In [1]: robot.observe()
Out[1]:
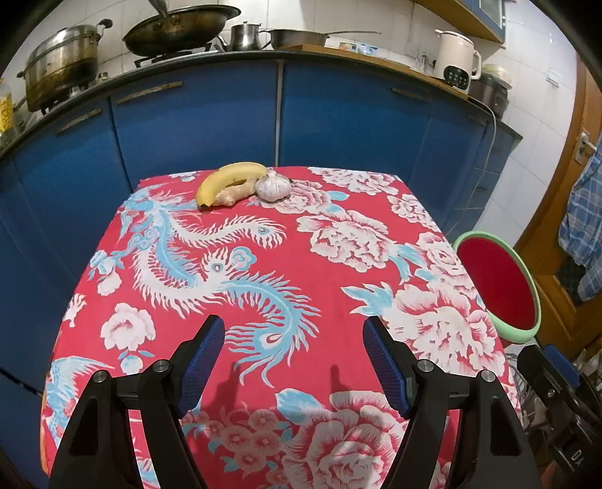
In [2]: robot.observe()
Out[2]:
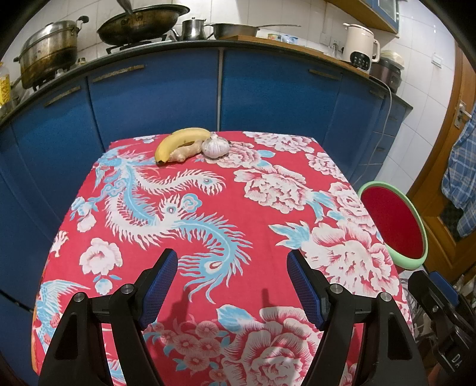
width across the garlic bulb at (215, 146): 5 centimetres
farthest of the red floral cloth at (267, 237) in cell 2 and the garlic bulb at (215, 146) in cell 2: the garlic bulb
